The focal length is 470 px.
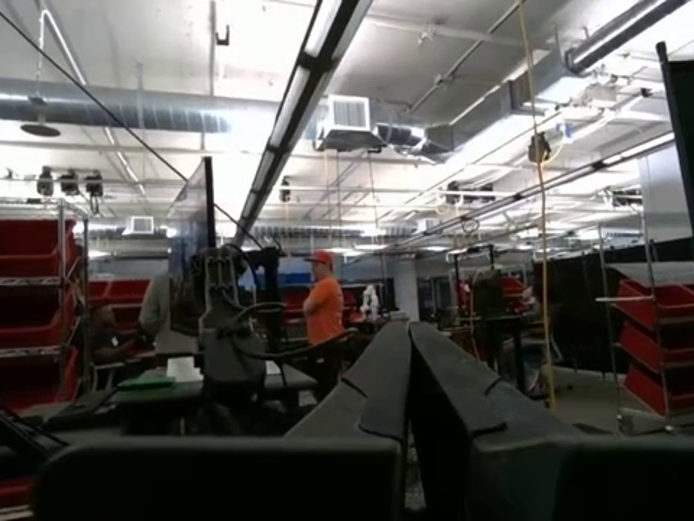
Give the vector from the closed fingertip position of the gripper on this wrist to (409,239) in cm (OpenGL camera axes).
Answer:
(69.4, 25.3, -511.9)

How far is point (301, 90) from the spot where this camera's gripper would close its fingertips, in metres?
2.514

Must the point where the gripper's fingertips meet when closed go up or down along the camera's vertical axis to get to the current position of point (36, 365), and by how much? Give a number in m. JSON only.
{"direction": "down", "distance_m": 0.502}

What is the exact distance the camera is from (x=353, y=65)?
3.348 meters

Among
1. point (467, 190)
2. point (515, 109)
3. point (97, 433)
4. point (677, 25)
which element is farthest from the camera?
point (467, 190)

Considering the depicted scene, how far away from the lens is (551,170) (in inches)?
186.57

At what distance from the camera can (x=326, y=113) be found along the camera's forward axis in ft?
11.530

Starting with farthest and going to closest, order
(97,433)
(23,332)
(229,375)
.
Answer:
(23,332) > (97,433) > (229,375)

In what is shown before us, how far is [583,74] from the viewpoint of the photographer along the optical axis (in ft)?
9.943

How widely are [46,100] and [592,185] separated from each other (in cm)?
481.7

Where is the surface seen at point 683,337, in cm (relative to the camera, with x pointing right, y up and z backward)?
(242.9, -55.8, -329.0)

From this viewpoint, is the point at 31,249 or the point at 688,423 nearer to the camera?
the point at 31,249

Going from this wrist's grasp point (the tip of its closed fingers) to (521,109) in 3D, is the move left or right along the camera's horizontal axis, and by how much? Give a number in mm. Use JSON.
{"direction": "right", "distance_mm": 1324}

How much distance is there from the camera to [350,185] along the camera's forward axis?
5145mm

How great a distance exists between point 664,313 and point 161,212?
4504 millimetres

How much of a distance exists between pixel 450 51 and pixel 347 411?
3.568 m

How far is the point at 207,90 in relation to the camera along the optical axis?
11.629 feet

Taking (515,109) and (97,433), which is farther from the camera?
(515,109)

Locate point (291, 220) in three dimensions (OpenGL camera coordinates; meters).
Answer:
(-0.608, 0.438, -5.186)

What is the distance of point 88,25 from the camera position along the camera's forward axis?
2.843 metres

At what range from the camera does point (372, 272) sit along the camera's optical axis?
5315 millimetres

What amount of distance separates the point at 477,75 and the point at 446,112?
0.521 meters

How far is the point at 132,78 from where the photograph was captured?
333.7 cm

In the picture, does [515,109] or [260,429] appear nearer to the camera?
[260,429]

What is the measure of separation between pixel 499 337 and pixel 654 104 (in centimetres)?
240.9

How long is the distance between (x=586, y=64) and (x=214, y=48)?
2.397 m

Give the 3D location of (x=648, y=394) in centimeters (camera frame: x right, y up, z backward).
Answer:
(223.1, -98.9, -337.6)
